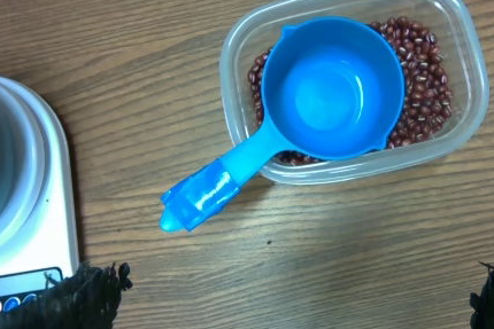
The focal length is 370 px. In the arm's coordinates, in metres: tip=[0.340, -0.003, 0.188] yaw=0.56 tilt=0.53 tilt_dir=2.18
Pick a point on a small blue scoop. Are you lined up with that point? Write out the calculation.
Small blue scoop: pixel (332, 73)
Going straight down, the gripper lands at: (310, 225)
Offset right in the picture ~ 0.016 m
Offset up in the picture ~ 0.109 m
Picture right, in the arm's axes = (cos(yaw), sin(yaw)) = (cos(0.56), sin(0.56)) = (0.847, 0.531)
Picture up, in the arm's axes = (-sin(yaw), cos(yaw)) = (-0.531, 0.847)
Move = offset right * picture right + offset up * picture up = 0.016 * (0.847, 0.531) + 0.109 * (-0.531, 0.847) = (-0.044, 0.101) m
Goal = tip + move = (0.340, -0.003) + (-0.044, 0.101) = (0.296, 0.098) m
Length of the move = sqrt((-0.044)**2 + 0.101**2) = 0.110 m
Lined up (within 0.02 m)? 0.110 >= 0.02, so no
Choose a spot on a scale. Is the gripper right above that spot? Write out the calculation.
Scale: pixel (23, 252)
Going straight down, the gripper lands at: (310, 225)
Offset right in the picture ~ -0.216 m
Offset up in the picture ~ -0.020 m
Picture right, in the arm's axes = (cos(yaw), sin(yaw)) = (cos(0.56), sin(0.56)) = (0.847, 0.531)
Picture up, in the arm's axes = (-sin(yaw), cos(yaw)) = (-0.531, 0.847)
Move = offset right * picture right + offset up * picture up = -0.216 * (0.847, 0.531) + (-0.020) * (-0.531, 0.847) = (-0.172, -0.132) m
Goal = tip + move = (0.340, -0.003) + (-0.172, -0.132) = (0.168, -0.135) m
Length of the move = sqrt((-0.172)**2 + (-0.132)**2) = 0.217 m
Lined up (within 0.02 m)? 0.217 >= 0.02, so no
